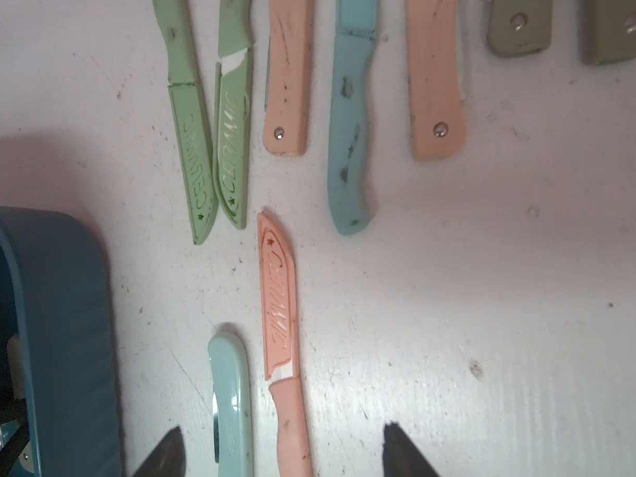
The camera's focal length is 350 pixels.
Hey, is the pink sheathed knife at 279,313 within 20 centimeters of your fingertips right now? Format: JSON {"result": true}
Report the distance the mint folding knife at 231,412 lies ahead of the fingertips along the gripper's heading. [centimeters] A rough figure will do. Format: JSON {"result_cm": 8}
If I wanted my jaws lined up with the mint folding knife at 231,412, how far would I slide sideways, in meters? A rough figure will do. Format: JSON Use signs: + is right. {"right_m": -0.04}
